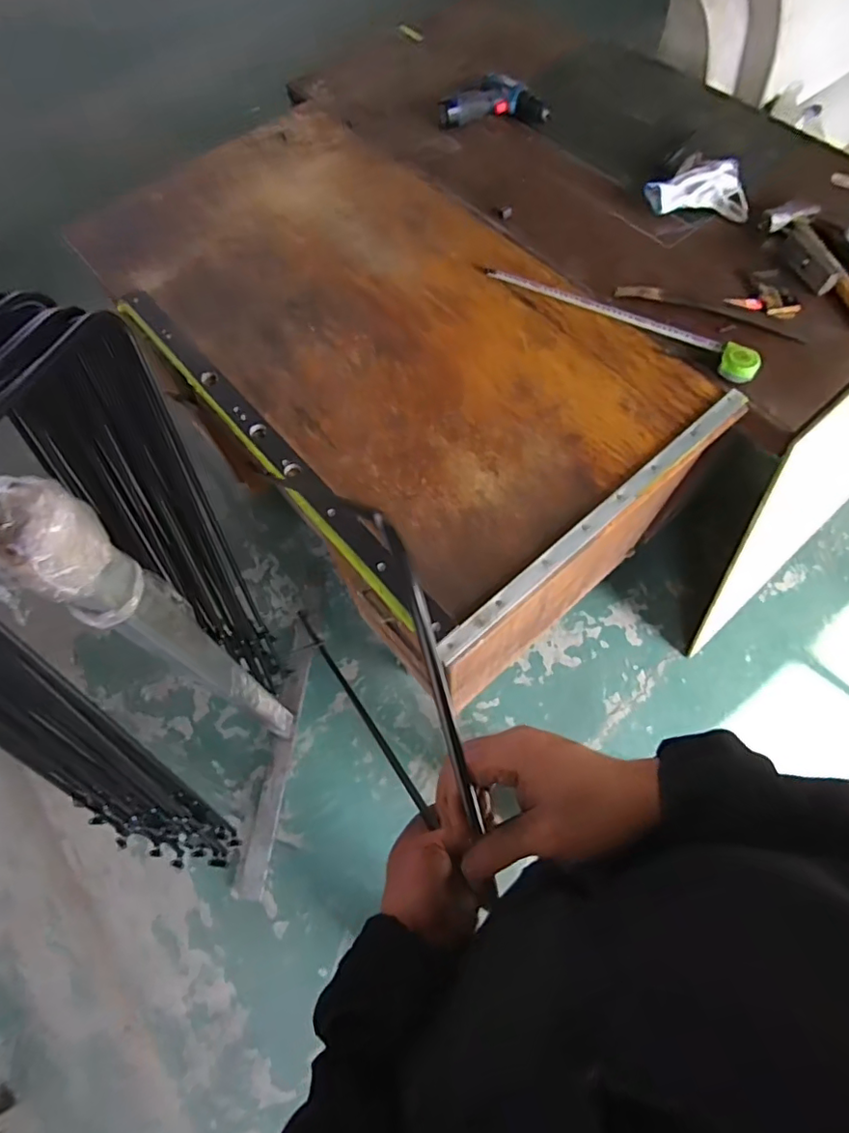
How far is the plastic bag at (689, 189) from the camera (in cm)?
106.5
